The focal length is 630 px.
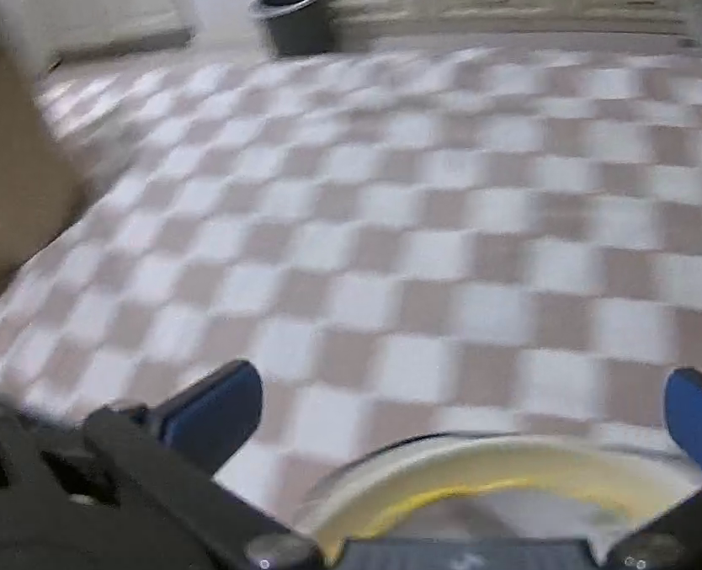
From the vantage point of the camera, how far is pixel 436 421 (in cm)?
30.5

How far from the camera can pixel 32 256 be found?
18.61 inches

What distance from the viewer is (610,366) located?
0.30 meters

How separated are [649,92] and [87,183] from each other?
479 mm

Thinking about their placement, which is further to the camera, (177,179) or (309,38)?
(309,38)

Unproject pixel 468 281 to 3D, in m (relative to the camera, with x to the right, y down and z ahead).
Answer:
(0.067, -0.002, 0.357)

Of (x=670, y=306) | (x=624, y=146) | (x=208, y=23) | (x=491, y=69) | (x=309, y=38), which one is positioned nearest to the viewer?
(x=670, y=306)

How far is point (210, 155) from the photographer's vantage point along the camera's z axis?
502 mm

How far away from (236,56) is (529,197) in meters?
2.05

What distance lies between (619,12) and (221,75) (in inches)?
64.99

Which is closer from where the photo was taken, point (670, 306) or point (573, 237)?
point (670, 306)

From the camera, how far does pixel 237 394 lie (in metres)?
0.13

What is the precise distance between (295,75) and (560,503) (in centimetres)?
45.6

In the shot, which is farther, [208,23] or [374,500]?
[208,23]

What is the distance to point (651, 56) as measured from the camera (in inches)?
17.92

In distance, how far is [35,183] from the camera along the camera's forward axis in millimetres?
457

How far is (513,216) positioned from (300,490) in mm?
210

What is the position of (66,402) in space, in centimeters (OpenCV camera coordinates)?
(-18.3, 7.7, 36.7)

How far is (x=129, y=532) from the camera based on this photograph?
0.06 m

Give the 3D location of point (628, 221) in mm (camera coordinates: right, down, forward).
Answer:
(169, -38, 356)

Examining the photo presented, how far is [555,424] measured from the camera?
0.940 ft

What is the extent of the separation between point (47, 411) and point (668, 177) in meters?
0.43

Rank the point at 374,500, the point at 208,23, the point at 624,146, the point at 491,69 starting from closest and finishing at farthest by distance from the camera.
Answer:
the point at 374,500
the point at 624,146
the point at 491,69
the point at 208,23
